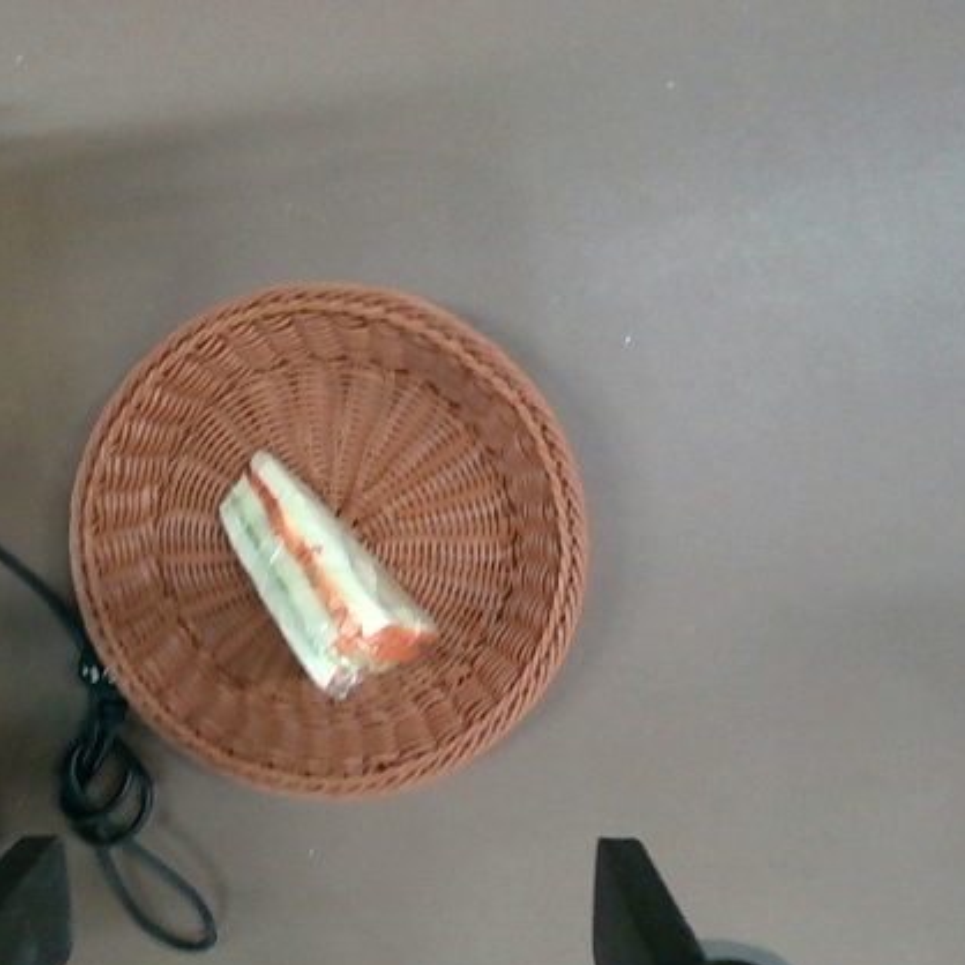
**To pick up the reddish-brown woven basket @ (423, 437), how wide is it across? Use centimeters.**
29.2 centimeters or so.

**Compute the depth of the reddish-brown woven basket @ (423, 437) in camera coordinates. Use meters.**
Estimated at 0.533 meters.

